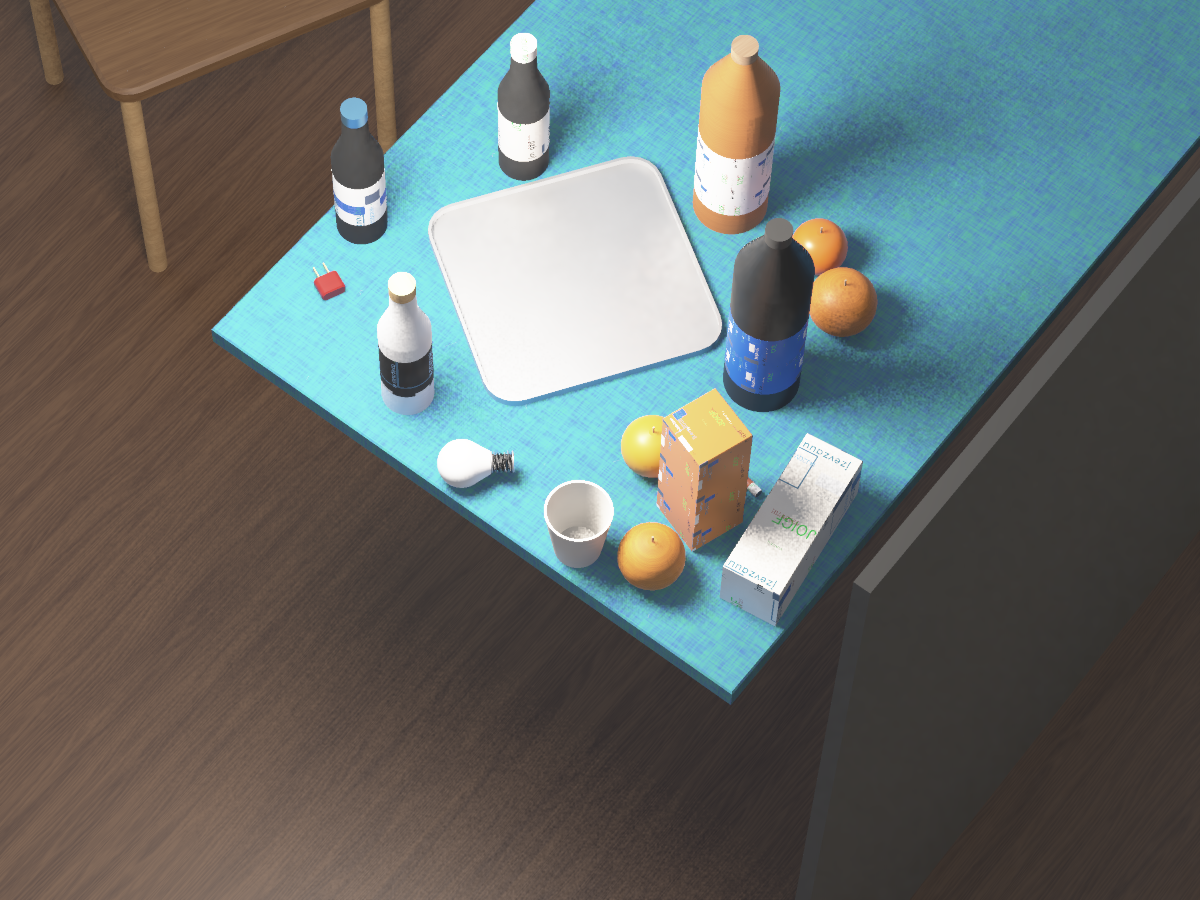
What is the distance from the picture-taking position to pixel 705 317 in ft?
12.974

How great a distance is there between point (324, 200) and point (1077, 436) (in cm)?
172.8

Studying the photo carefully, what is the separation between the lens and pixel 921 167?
406.7 cm

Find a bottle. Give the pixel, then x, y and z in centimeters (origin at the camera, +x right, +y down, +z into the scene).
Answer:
[405,349], at (-21.3, -11.0, 376.4)

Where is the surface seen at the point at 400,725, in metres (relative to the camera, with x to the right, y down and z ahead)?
(-0.274, 0.378, 4.715)

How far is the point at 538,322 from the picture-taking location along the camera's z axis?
12.948 ft

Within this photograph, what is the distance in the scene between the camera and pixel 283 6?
4.742 m

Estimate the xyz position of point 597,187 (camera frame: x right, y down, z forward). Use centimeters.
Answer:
(-0.3, -30.9, 404.0)

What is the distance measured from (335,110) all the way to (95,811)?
1.190 meters

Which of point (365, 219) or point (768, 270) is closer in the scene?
point (768, 270)

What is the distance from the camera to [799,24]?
4.166 m

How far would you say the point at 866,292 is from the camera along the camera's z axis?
3.900 meters

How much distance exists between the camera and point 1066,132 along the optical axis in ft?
13.437

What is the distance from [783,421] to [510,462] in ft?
1.047

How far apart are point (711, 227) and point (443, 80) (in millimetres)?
1325

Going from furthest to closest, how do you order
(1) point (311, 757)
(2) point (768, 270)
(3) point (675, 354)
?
(1) point (311, 757) → (3) point (675, 354) → (2) point (768, 270)

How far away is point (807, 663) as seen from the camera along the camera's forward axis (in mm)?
4774

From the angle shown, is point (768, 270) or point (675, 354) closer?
point (768, 270)
